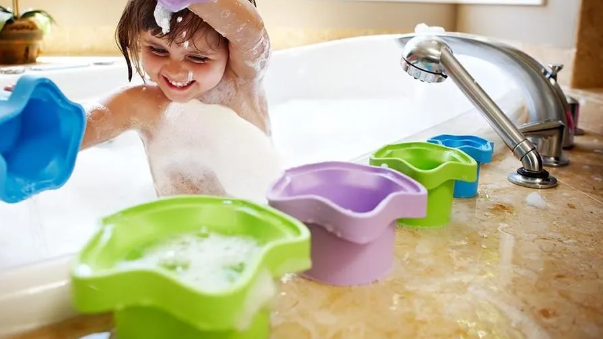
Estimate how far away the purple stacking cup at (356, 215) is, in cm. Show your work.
Edges: (267, 200), (427, 200)
True span ≈ 13.7 cm
Span in pixels = 427 - 267 = 160 px
Focal length ≈ 560 px
Distance from the camera = focal length · true span / span in pixels = 560 · 13.7 / 160 = 48.0 cm
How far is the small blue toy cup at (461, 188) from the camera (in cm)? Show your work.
Edges: (427, 141), (493, 141)
True span ≈ 9.6 cm
Span in pixels = 493 - 427 = 66 px
Distance from the camera = focal length · true span / span in pixels = 560 · 9.6 / 66 = 81.5 cm
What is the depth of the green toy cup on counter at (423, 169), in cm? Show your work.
Edges: (369, 164), (478, 164)
True span ≈ 12.1 cm
Span in pixels = 478 - 369 = 109 px
Distance from the camera = focal length · true span / span in pixels = 560 · 12.1 / 109 = 62.2 cm
